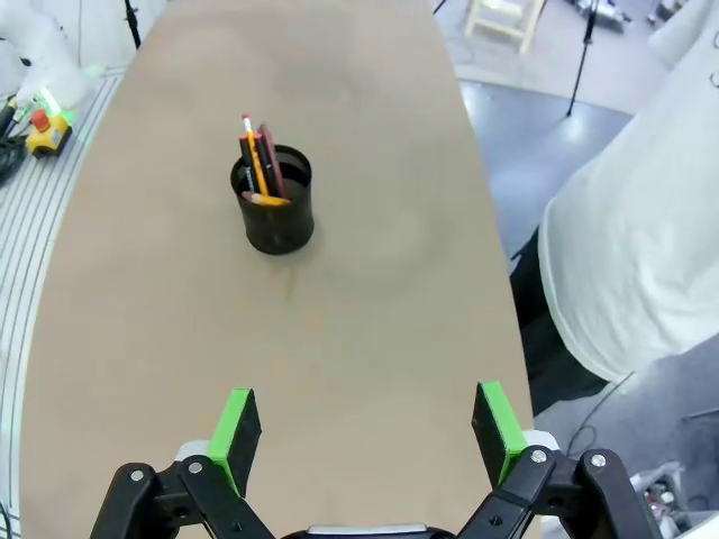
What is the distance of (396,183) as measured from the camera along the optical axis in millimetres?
521

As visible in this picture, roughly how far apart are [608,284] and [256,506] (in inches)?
19.79

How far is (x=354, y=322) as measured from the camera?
0.44m

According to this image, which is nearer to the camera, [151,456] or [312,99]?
[151,456]

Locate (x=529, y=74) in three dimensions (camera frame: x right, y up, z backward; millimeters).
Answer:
(1099, 1331, -2233)

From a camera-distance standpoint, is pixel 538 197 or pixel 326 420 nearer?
pixel 326 420

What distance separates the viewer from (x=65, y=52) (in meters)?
0.63

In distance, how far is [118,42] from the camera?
4.116 ft

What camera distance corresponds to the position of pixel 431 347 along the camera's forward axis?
1.418 feet

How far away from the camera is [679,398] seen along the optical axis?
139.2 cm

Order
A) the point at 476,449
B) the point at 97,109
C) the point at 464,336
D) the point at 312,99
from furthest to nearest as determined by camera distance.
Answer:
the point at 97,109
the point at 312,99
the point at 464,336
the point at 476,449

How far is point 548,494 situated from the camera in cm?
8.8

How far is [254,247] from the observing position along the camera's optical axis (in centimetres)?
46.6

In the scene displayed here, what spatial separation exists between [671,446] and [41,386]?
6.760ft

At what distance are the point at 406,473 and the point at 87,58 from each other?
74.07 inches

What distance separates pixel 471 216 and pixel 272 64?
42.0 centimetres

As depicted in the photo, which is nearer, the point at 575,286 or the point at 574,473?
the point at 574,473

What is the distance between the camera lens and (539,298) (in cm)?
67.1

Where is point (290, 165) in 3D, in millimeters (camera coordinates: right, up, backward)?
(-74, 125, -425)

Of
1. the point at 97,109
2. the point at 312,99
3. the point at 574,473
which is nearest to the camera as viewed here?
the point at 574,473

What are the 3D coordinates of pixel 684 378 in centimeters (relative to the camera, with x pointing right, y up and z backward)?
(152.9, -46.0, -143.6)

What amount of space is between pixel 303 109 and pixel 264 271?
272mm

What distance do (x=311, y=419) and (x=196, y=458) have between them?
306 millimetres
